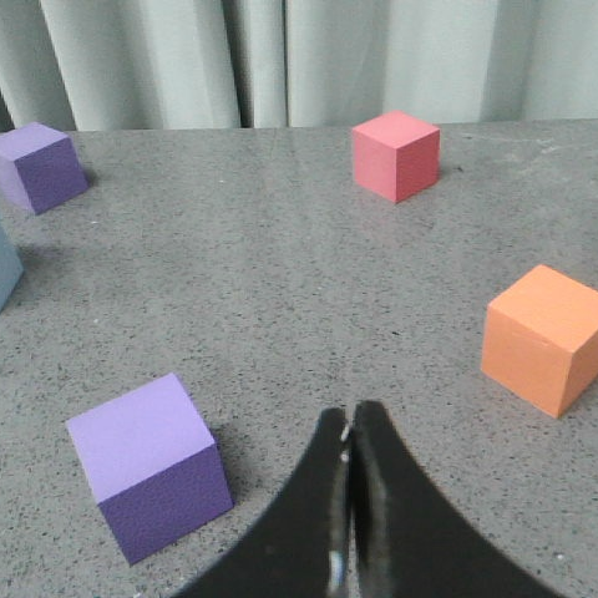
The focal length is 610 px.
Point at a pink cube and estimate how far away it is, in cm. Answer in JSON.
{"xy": [395, 146], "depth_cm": 56.5}
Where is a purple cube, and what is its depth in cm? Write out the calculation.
Location: (33, 161)
Opposite edges: (20, 129), (53, 205)
Apparent size = √((53 − 20)² + (205 − 129)²) = 83 px
Actual size ≈ 8.0 cm
Depth = focal length × actual size / apparent size = 610 × 8.0 / 83 = 58.8 cm
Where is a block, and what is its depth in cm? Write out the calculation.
Location: (550, 327)
Opposite edges: (517, 394), (573, 280)
Apparent size = √((573 − 517)² + (394 − 280)²) = 127 px
Actual size ≈ 8.3 cm
Depth = focal length × actual size / apparent size = 610 × 8.3 / 127 = 39.9 cm
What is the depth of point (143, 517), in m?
0.313
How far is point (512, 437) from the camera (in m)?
0.383
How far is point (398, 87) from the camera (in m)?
0.745
